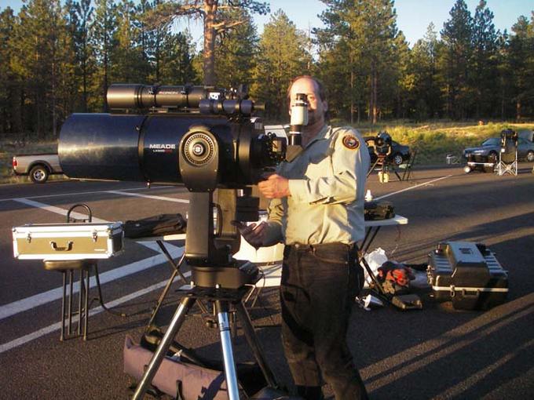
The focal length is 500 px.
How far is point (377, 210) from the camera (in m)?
5.059
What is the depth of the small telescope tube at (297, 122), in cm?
216.6
